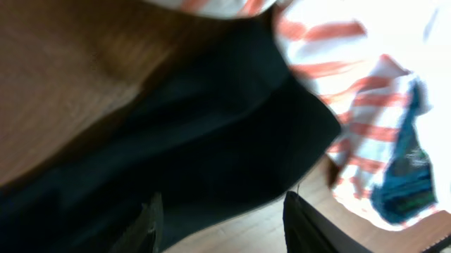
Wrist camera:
| Camera frame vertical offset sign from the gripper axis for the striped garment at <351, 44> | Up. |
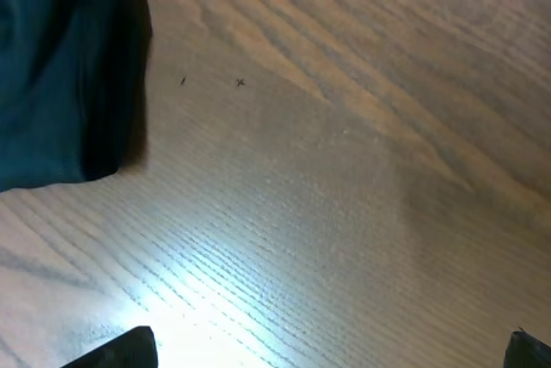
| Camera frame vertical offset sign from the gripper axis for the black cloth at <46, 55> | Up. |
